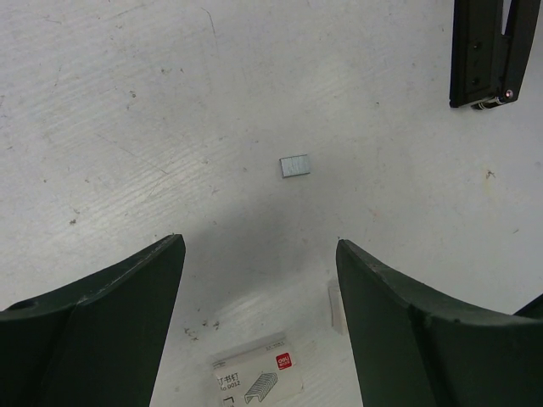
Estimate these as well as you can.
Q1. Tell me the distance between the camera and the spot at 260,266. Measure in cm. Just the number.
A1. 21.9

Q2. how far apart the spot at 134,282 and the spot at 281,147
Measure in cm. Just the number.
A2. 14.6

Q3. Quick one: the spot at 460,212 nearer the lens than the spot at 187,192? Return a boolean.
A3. false

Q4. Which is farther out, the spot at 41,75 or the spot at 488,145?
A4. spot at 488,145

